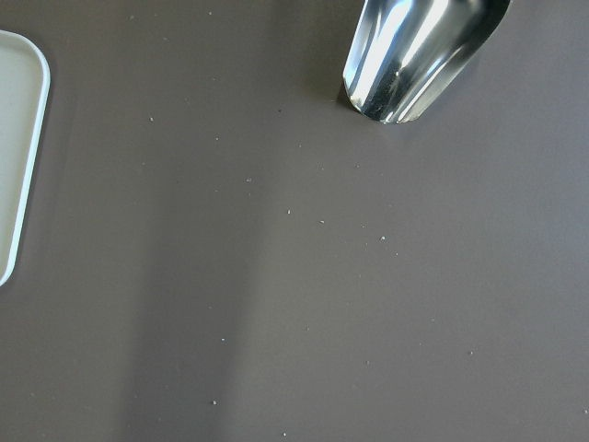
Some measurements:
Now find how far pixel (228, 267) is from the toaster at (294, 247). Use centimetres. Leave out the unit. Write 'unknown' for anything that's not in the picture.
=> unknown
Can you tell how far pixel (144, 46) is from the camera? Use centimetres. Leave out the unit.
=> 35.1
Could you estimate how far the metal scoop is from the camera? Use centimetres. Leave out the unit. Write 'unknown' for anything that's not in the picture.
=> 32.1
